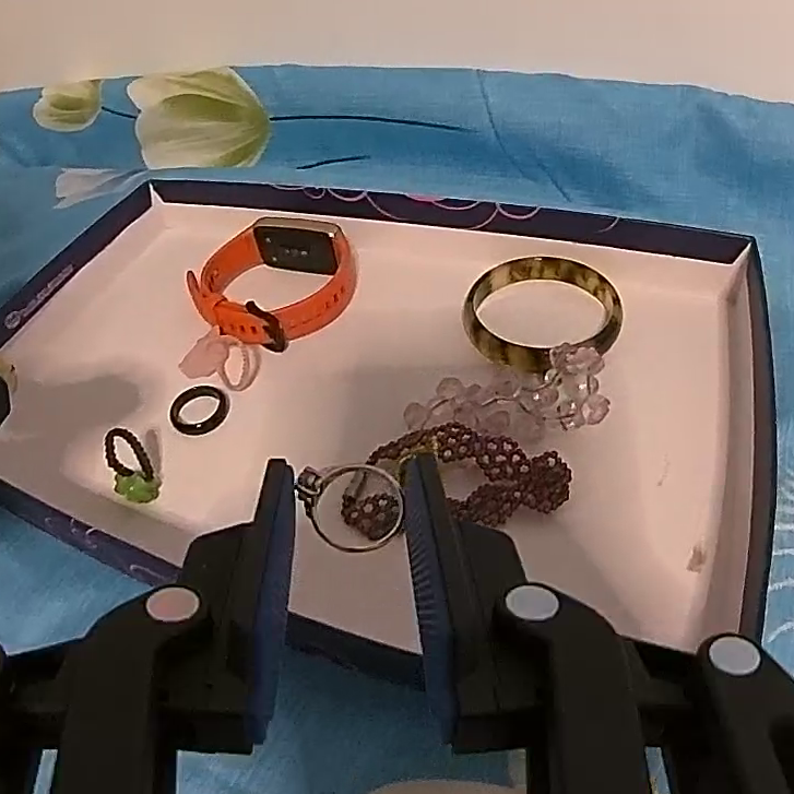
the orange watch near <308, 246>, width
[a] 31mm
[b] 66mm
[b]
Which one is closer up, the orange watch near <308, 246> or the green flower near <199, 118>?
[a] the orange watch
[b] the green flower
[a]
